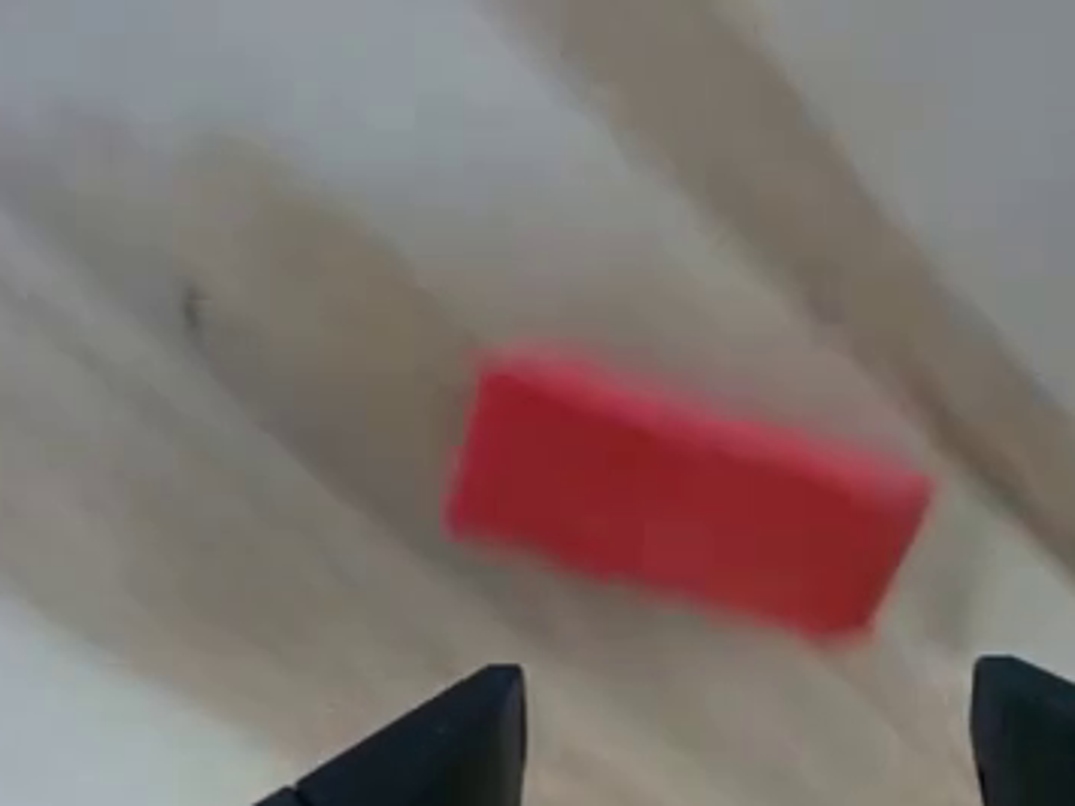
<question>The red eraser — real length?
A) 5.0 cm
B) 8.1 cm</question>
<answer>A</answer>
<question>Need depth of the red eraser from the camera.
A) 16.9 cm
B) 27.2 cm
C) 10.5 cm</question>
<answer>C</answer>
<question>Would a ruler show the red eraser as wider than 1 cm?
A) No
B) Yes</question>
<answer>B</answer>
